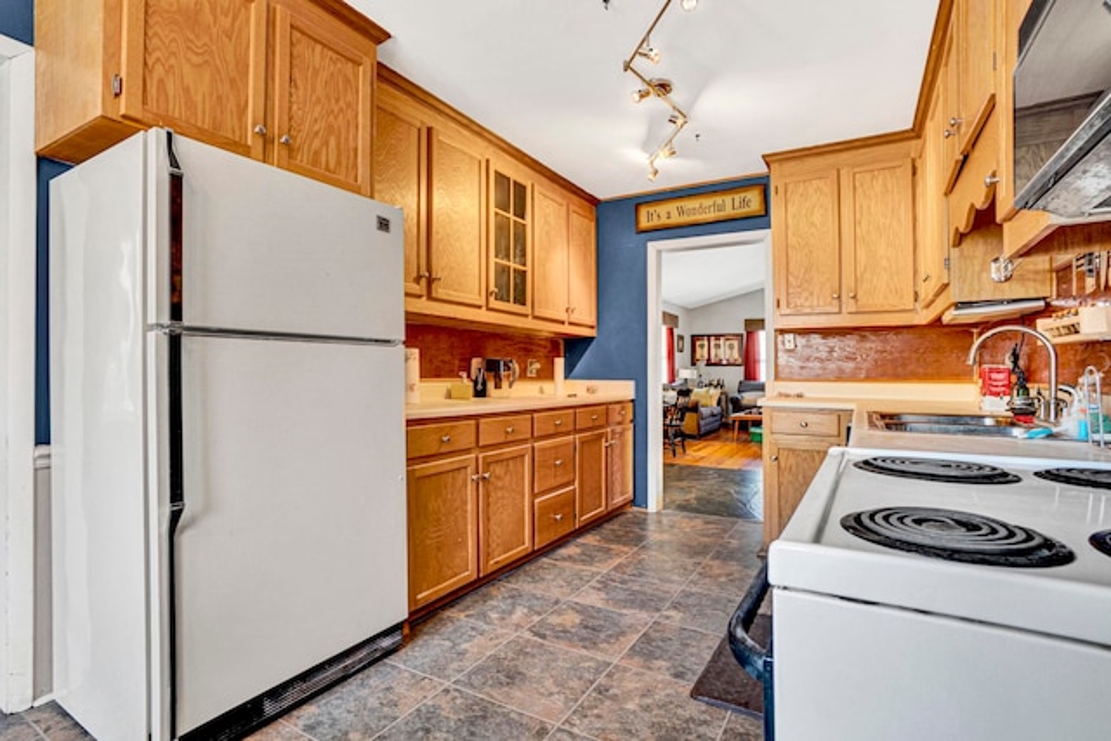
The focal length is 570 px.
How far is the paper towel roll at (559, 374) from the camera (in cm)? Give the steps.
Opposite edges: (558, 356), (559, 396)
True size ≈ 29.3 cm
Size in the image = √((559 - 558)² + (396 - 356)²) = 40 px
Distance = focal length × true size / size in the image = 570 × 29.3 / 40 = 417.5 cm
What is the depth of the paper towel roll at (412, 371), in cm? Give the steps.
Opposite edges: (412, 347), (412, 402)
True size ≈ 26.6 cm
Size in the image = 402 - 347 = 55 px
Distance = focal length × true size / size in the image = 570 × 26.6 / 55 = 275.7 cm
